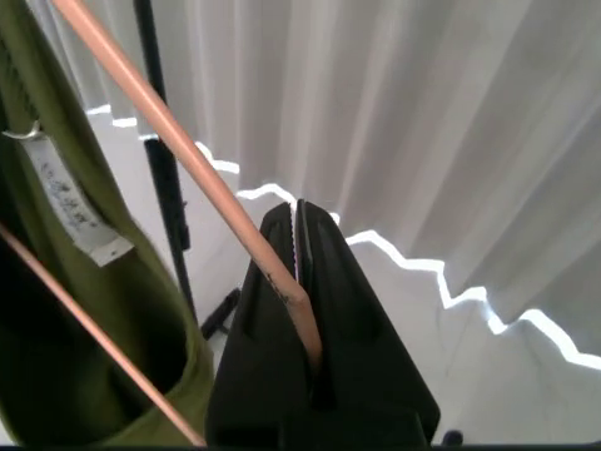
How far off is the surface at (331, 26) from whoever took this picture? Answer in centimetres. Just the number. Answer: 101.8
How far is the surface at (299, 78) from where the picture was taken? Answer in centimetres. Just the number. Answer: 117.6
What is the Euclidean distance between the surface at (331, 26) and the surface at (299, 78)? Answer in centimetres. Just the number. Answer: 19.0
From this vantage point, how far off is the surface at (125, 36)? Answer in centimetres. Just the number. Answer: 138.2
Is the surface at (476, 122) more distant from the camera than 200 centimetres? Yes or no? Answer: No.
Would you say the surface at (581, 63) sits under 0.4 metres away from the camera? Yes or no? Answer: No.
